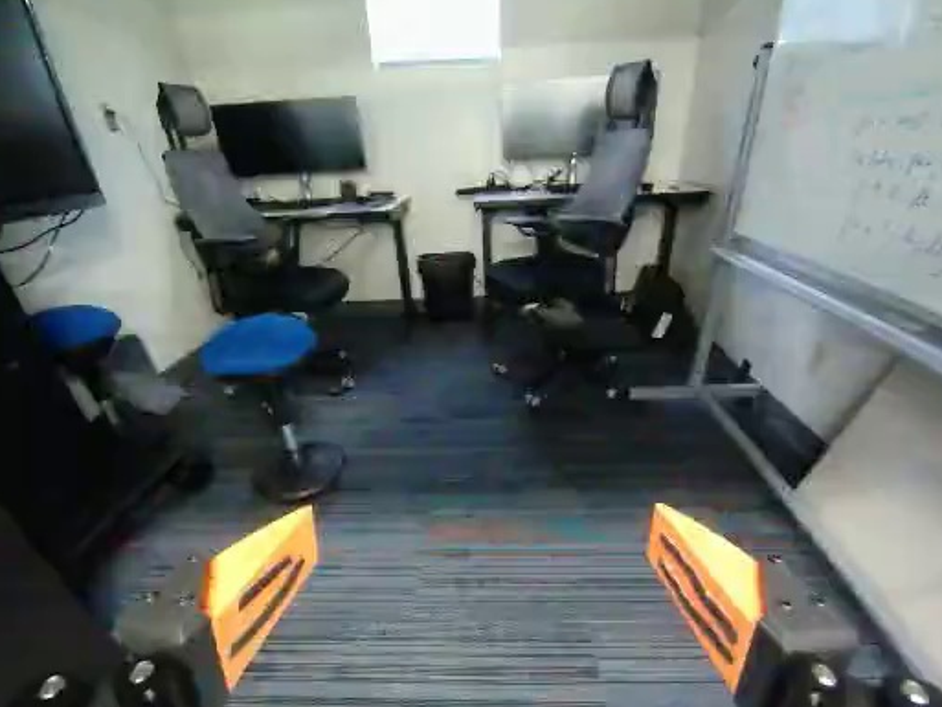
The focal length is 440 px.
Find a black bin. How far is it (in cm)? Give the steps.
Position in the image: (448, 272)
Edges: (423, 286), (472, 286)
Size in the image = 472 - 423 = 49 px
Physical size ≈ 33.0 cm
Depth = focal length * physical size / size in the image = 440 * 33.0 / 49 = 296.3 cm
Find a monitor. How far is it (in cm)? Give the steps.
Position in the image: (265, 134)
Edges: (219, 141), (360, 132)
Size in the image = sqrt((360 - 219)^2 + (141 - 132)^2) = 141 px
Physical size ≈ 81.8 cm
Depth = focal length * physical size / size in the image = 440 * 81.8 / 141 = 255.3 cm
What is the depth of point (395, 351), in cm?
258.9
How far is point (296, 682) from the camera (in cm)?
100.4
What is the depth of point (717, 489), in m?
1.462
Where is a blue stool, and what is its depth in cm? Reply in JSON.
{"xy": [248, 355], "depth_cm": 124.8}
